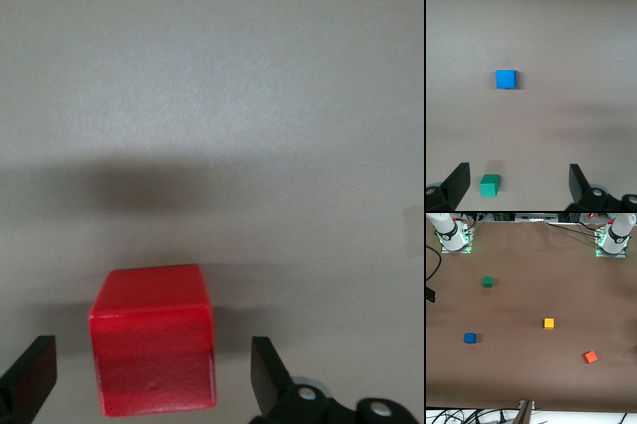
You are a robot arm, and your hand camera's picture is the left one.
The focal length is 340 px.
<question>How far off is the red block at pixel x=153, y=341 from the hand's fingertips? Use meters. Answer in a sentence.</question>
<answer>Distance from the claw tips to the red block at pixel x=153, y=341 is estimated at 0.024 meters.</answer>
